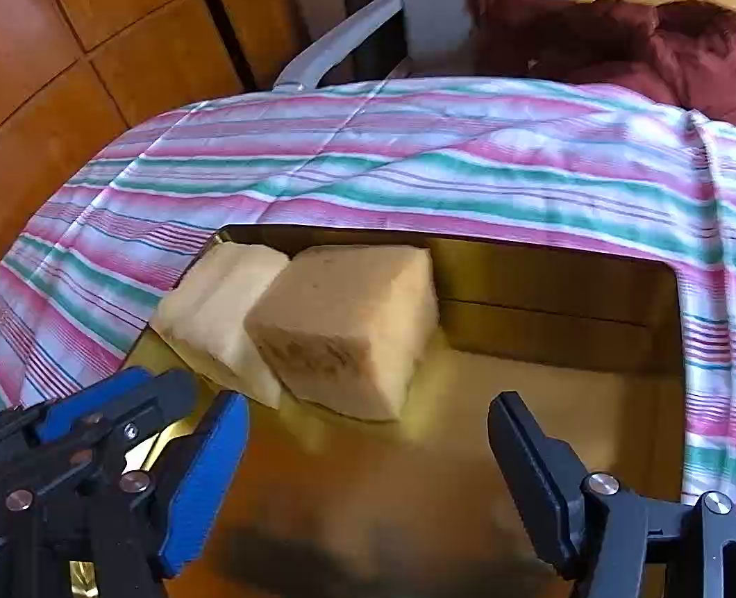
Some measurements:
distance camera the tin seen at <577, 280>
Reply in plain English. Roughly 18.9 centimetres.
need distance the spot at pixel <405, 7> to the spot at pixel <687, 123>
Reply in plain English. About 73.9 centimetres.
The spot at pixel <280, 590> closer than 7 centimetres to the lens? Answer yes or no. No.
